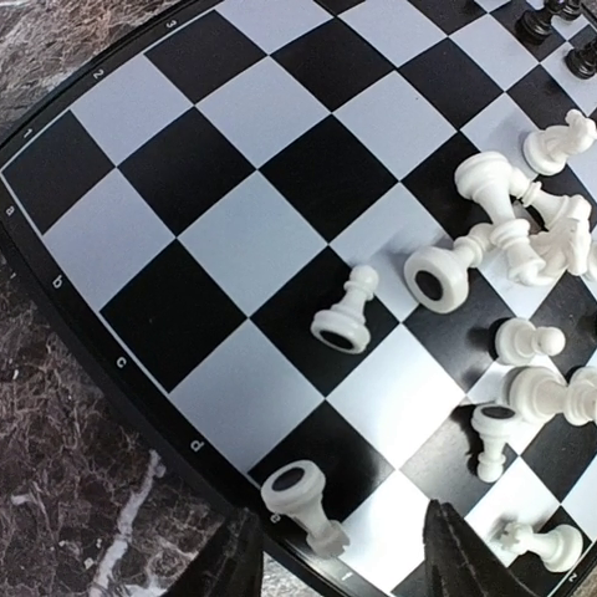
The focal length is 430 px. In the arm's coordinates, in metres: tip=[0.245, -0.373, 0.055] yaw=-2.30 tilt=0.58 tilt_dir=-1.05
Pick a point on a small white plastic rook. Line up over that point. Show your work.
Small white plastic rook: pixel (292, 488)
Going straight down, the gripper lands at: (326, 495)
Error right in the image ~ -0.011 m
Error up in the image ~ 0.005 m
Image right, in the arm's axes = (cos(yaw), sin(yaw)) = (cos(-2.30), sin(-2.30)) = (-0.666, -0.746)
Image up, in the arm's axes = (-sin(yaw), cos(yaw)) = (0.746, -0.666)
Move = error right * image right + error up * image up = -0.011 * (-0.666, -0.746) + 0.005 * (0.746, -0.666) = (0.011, 0.005) m
New position = tip + move = (0.245, -0.373) + (0.011, 0.005) = (0.256, -0.368) m
Length of the move = sqrt(0.011**2 + 0.005**2) = 0.012 m
Lined up before the move (within 0.02 m)? 0.012 < 0.02, so yes
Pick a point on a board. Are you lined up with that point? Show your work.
Board: pixel (188, 202)
Going straight down, the gripper lands at: (326, 495)
Error right in the image ~ -0.041 m
Error up in the image ~ 0.087 m
Image right, in the arm's axes = (cos(yaw), sin(yaw)) = (cos(-2.30), sin(-2.30)) = (-0.666, -0.746)
Image up, in the arm's axes = (-sin(yaw), cos(yaw)) = (0.746, -0.666)
Move = error right * image right + error up * image up = -0.041 * (-0.666, -0.746) + 0.087 * (0.746, -0.666) = (0.092, -0.027) m
New position = tip + move = (0.245, -0.373) + (0.092, -0.027) = (0.337, -0.400) m
Length of the move = sqrt(0.092**2 + (-0.027)**2) = 0.096 m
Lined up (within 0.02 m)? 0.096 >= 0.02, so no
